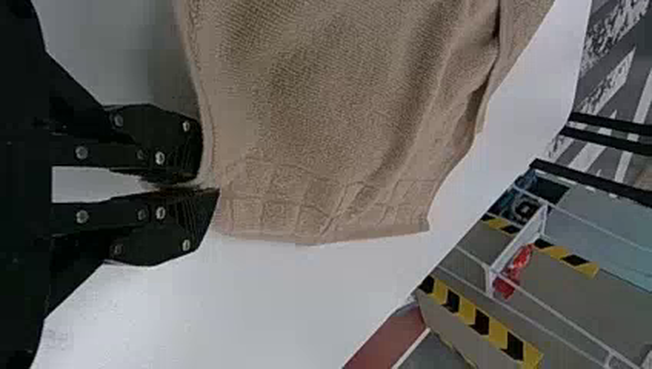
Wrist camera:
Of the spot at (557, 152) and the hem located at (365, 236), the more remote from the camera is the spot at (557, 152).
Between the spot at (379, 142) and the spot at (434, 297), the one that comes first in depth is the spot at (379, 142).
Of the two, the spot at (226, 172) and the spot at (422, 348), the farther is the spot at (422, 348).
The depth of the spot at (97, 279) is 205 millimeters.
